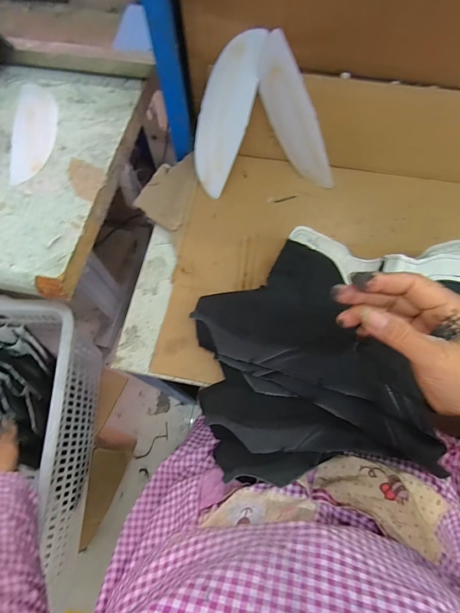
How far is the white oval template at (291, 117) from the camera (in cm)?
48.1
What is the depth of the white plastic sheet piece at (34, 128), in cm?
53.6
